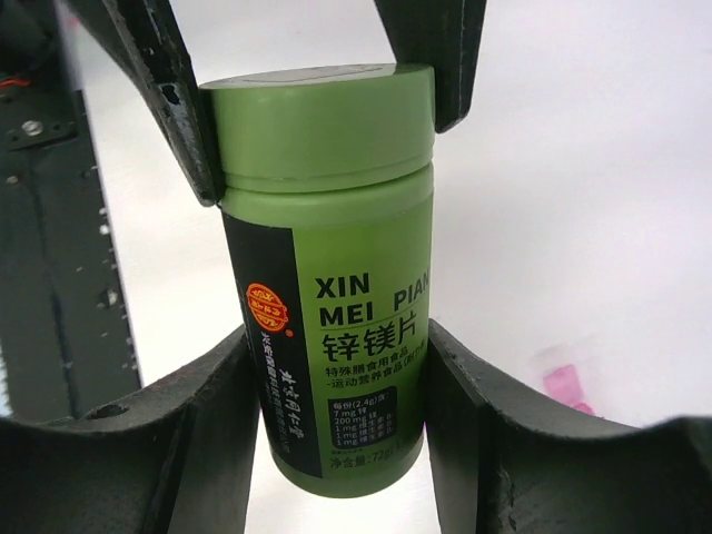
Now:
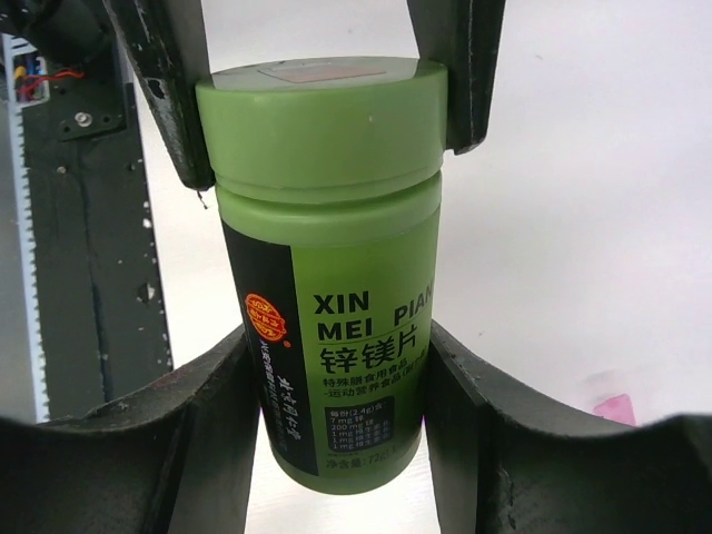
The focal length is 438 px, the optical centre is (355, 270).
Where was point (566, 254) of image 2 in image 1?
[512, 237]
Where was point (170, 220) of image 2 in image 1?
[128, 225]
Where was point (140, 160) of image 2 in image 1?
[94, 167]
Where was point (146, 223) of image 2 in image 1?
[103, 229]
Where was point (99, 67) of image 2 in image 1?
[46, 75]
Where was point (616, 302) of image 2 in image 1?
[560, 280]
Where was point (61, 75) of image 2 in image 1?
[6, 83]
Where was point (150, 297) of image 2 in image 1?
[112, 302]
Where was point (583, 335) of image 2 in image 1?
[531, 313]
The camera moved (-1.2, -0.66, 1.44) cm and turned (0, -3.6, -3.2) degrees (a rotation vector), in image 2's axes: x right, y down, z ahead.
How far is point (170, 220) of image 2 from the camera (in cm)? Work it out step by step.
Same point in image 1: (128, 225)
Lens distortion: small
Corrected for the turn = (128, 225) rotated by (0, 3.6, 3.2) degrees = (165, 215)
Shift in x = 165 - 170 = -5 px, too small to triangulate
Depth: about 40.4 cm
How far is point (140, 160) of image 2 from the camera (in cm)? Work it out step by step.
Same point in image 1: (94, 167)
Lens distortion: small
Corrected for the turn = (94, 167) rotated by (0, 3.6, 3.2) degrees = (136, 157)
Shift in x = 136 - 140 = -4 px, too small to triangulate
Depth: about 41.3 cm
